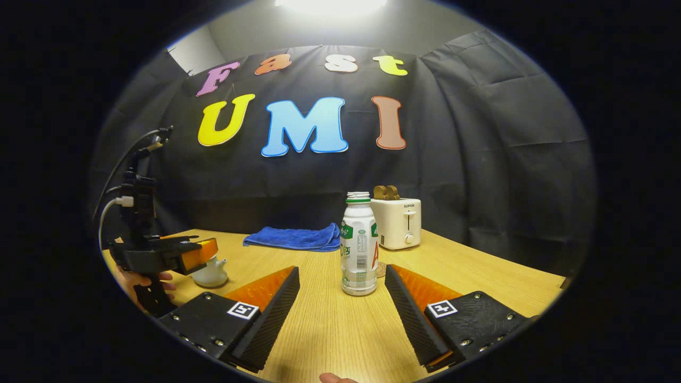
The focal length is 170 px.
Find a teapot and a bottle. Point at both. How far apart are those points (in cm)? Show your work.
Teapot: at (209, 274), depth ≈ 20.3 cm
Bottle: at (359, 250), depth ≈ 23.5 cm
Difference in the image plane ≈ 27.2 cm
Depth difference = 23.5 - 20.3 = 3.2 cm
Total distance = sqrt(difference in the image plane^2 + depth difference^2) = sqrt(27.2^2 + 3.2^2) = 27.4 cm
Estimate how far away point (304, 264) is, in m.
0.38
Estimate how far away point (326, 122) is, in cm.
63.3
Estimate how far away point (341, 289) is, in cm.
26.6
